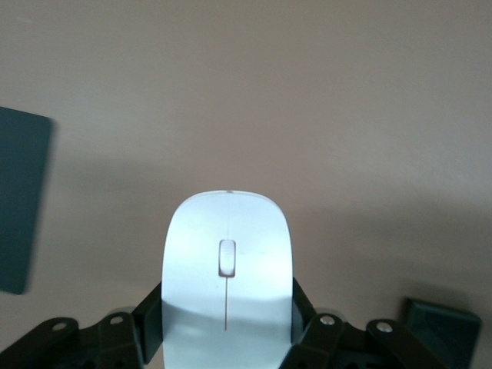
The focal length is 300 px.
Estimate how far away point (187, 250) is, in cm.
12.6
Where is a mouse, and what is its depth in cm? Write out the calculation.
Location: (226, 292)
Edges: (162, 279), (291, 279)
Apparent size = 291 − 162 = 129 px
True size ≈ 5.5 cm
Depth = focal length × true size / apparent size = 300 × 5.5 / 129 = 12.8 cm
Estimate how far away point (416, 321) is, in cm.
30.4
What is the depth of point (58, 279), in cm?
33.5
